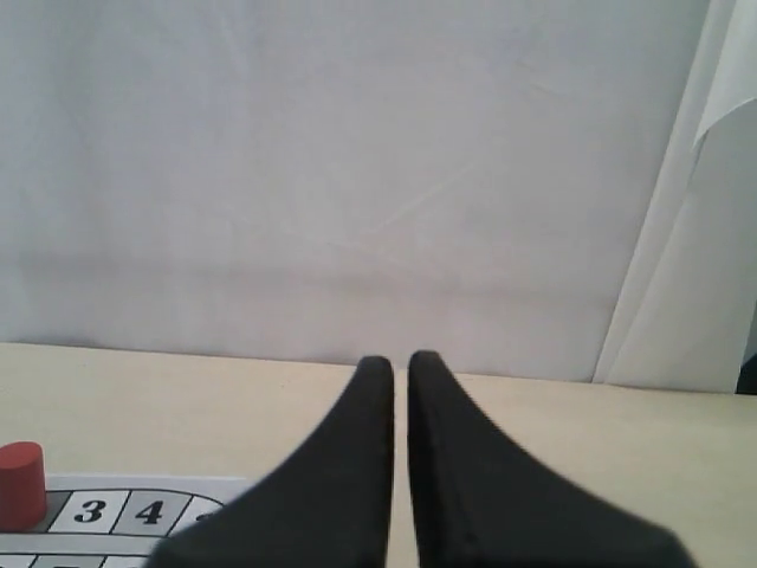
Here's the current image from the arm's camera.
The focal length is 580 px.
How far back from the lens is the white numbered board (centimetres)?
44.9 cm
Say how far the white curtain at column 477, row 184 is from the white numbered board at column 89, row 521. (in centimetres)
49.7 cm
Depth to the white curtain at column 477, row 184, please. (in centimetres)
67.7 cm
